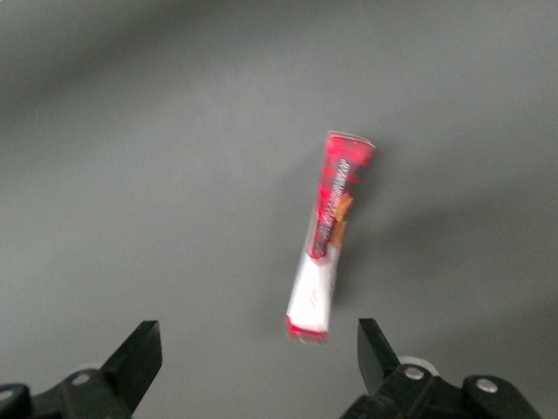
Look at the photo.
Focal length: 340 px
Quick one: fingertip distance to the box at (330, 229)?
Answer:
178mm
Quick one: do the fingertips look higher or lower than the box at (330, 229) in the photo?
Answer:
lower
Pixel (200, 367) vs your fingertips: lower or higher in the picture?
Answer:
lower
